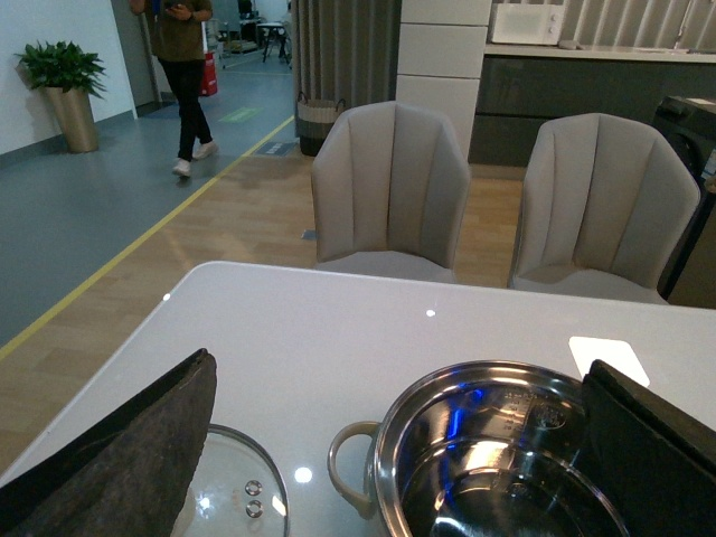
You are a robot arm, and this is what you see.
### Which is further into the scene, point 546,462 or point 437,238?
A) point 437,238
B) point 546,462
A) point 437,238

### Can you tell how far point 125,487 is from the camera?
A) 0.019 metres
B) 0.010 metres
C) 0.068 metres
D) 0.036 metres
C) 0.068 metres

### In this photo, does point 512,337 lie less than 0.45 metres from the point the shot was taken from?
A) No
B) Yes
A) No

